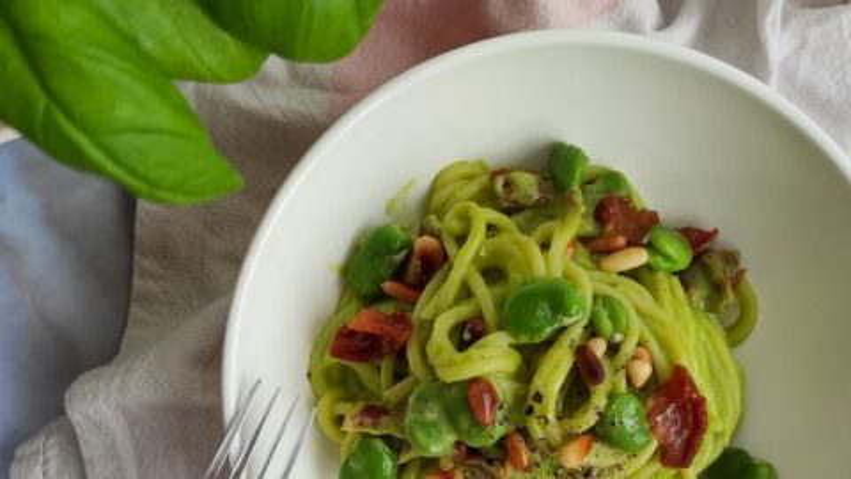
the pine nut at pixel [624, 259] camera distance (mm)	480
sensor-to-sun-dried tomato piece at pixel [678, 419] distance (mm)	469
point [233, 245] to the pine nut at pixel [624, 259] dist (mm)	119
point [233, 245] camera distance (mm)	528
Euclidean distance point [359, 229] to the sun-dried tomato piece at pixel [678, 419] (mm)	98
point [608, 353] camera depth (mm)	472
